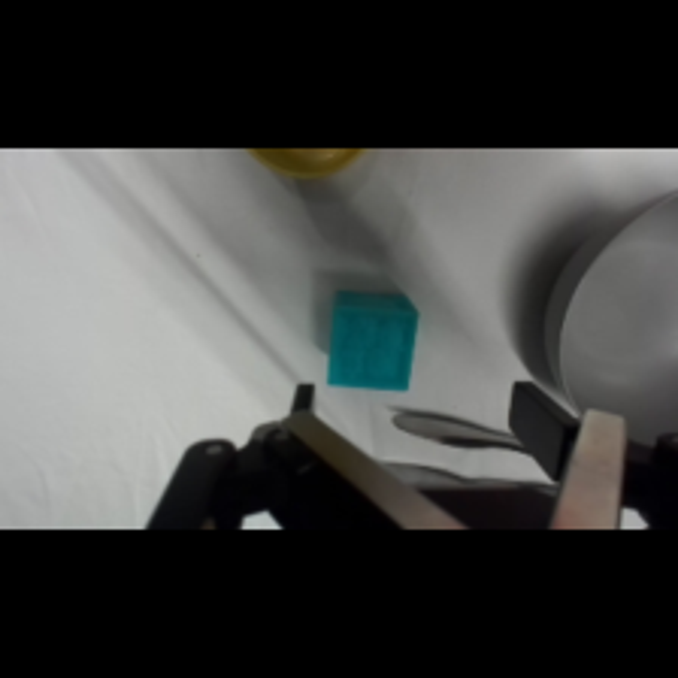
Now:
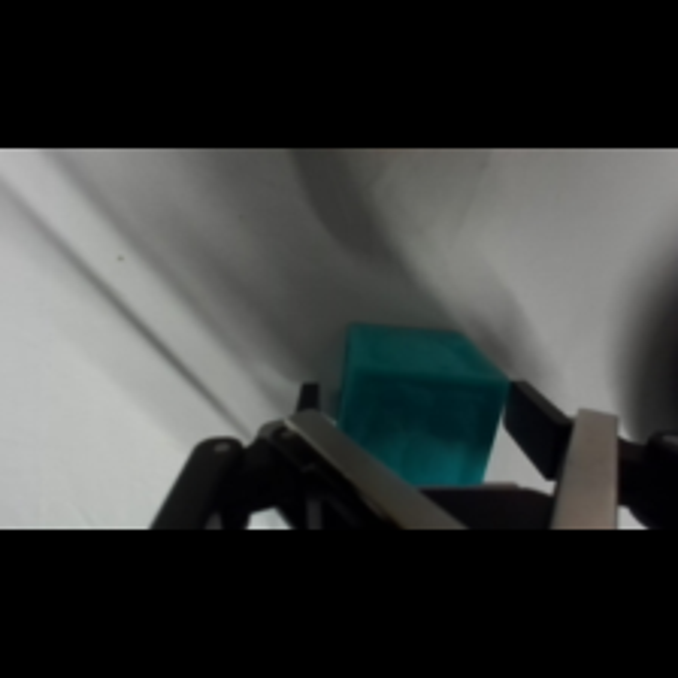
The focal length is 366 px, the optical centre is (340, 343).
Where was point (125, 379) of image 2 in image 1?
[207, 327]
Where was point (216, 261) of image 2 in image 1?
[258, 251]
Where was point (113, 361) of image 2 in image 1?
[200, 316]
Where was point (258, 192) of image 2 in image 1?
[280, 209]
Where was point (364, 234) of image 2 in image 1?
[342, 228]
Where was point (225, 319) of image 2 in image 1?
[265, 285]
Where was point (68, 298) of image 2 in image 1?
[174, 279]
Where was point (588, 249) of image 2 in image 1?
[475, 227]
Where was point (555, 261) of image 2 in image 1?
[456, 236]
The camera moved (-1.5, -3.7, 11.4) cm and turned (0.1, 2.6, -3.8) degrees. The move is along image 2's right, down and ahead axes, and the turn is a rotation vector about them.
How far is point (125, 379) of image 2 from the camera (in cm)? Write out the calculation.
In image 1: (207, 327)
Lens distortion: small
With the camera's turn undone = (207, 327) rotated by (-0.1, -2.6, 3.8) degrees = (189, 318)
Shift in x = 189 − 125 = 64 px
Pixels from centre = 189 − 340 = -151 px
Depth = (focal length × move right − pixels from centre × move ahead) ÷ shift = (366 × (-1.5) − (-151) × 11.4) ÷ 64 = (-549 − (-1721.4)) ÷ 64 = 1172.4 ÷ 64 = 18.3 cm
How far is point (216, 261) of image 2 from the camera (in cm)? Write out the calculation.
In image 1: (258, 251)
Lens distortion: small
With the camera's turn undone = (258, 251) rotated by (-0.1, -2.6, 3.8) degrees = (247, 245)
Shift in x = 247 − 216 = 31 px
Pixels from centre = 247 − 340 = -93 px
Depth = (focal length × move right − pixels from centre × move ahead) ÷ shift = (366 × (-1.5) − (-93) × 11.4) ÷ 31 = (-549 − (-1060.2)) ÷ 31 = 511.2 ÷ 31 = 16.5 cm
